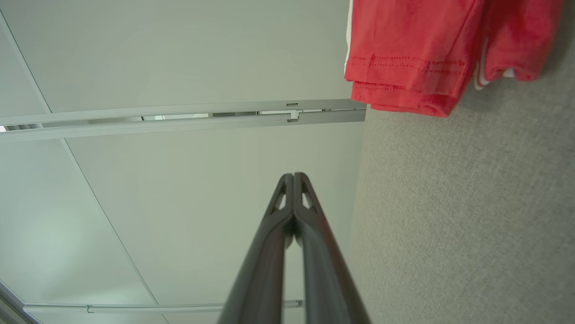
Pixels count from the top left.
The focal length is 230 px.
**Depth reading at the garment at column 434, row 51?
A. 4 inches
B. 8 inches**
A. 4 inches

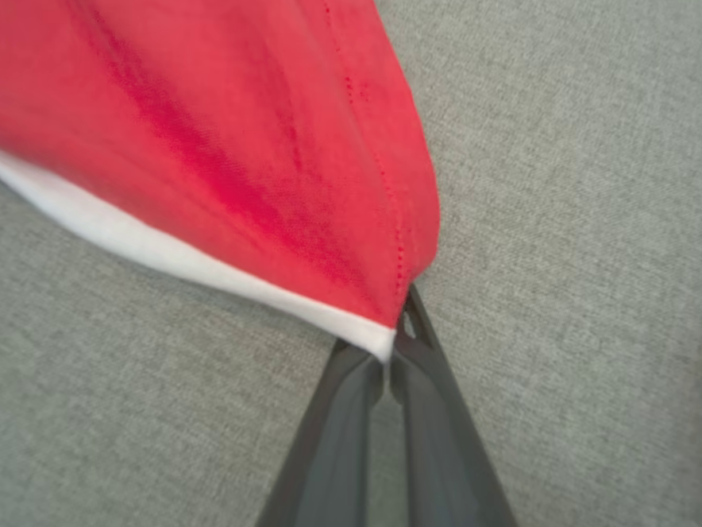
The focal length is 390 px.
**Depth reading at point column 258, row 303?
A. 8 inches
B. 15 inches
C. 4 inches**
C. 4 inches

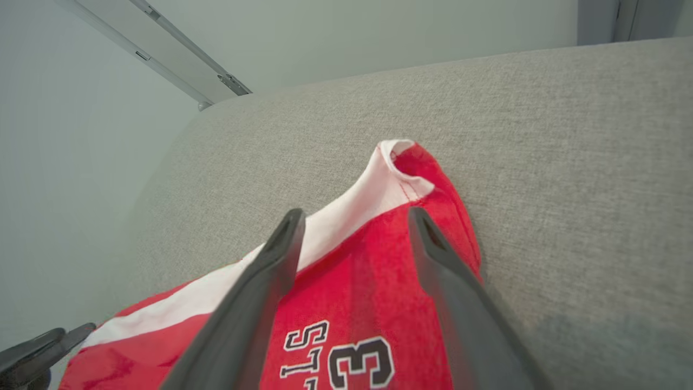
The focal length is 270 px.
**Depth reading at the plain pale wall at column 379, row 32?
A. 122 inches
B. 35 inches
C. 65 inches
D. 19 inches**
D. 19 inches

